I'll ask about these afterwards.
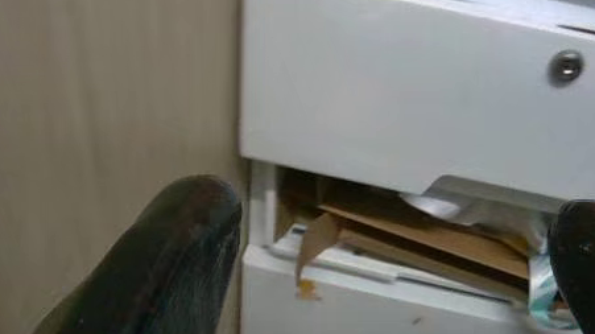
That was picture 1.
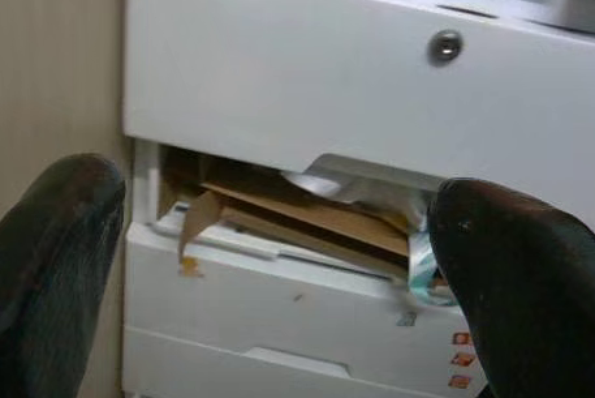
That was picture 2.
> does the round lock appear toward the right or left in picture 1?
right
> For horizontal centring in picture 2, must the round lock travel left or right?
left
